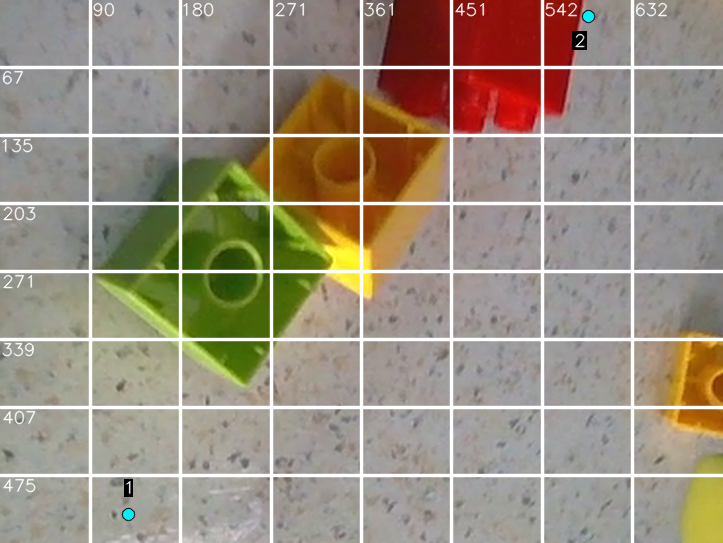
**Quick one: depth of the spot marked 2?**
22.9 cm

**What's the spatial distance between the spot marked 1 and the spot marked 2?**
18.6 cm

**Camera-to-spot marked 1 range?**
16.0 cm

